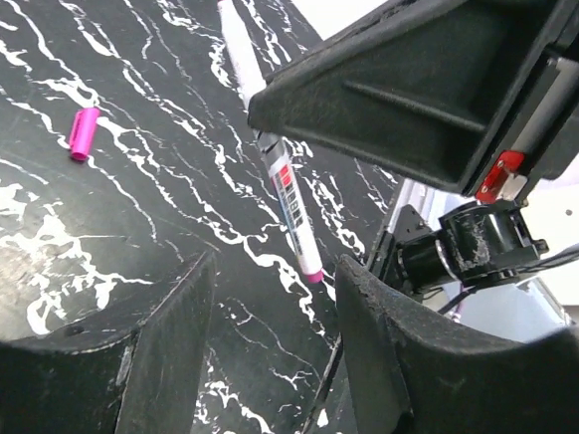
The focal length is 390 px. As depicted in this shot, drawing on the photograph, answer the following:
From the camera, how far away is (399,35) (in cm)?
12.0

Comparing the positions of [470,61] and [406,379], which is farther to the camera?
[470,61]

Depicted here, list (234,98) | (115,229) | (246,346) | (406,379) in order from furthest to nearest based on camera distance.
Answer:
(234,98)
(246,346)
(115,229)
(406,379)

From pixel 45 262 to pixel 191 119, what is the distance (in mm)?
181

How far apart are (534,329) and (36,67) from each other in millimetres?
801

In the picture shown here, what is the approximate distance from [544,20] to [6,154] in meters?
0.288

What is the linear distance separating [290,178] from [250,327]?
190mm

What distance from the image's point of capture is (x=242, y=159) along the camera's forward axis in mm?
383

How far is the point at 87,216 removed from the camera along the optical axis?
264mm

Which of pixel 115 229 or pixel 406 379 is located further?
pixel 115 229

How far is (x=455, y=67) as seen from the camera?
127 mm

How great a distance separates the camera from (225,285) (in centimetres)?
31.6

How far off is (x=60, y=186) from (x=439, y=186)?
241 mm

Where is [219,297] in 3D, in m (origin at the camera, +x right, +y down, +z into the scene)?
(-0.056, 0.063, 0.308)

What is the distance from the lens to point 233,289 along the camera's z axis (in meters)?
0.319

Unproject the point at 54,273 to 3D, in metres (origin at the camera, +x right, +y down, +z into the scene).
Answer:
(-0.147, 0.035, 0.237)

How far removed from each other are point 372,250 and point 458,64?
1.160 feet

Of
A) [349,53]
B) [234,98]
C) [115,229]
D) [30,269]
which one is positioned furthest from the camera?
[234,98]

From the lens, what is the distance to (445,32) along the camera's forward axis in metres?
0.122

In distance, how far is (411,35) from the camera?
0.123 meters

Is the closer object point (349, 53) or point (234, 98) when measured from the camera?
point (349, 53)

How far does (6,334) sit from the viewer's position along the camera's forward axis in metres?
0.210

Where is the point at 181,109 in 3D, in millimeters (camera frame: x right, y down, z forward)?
(-99, -98, 356)
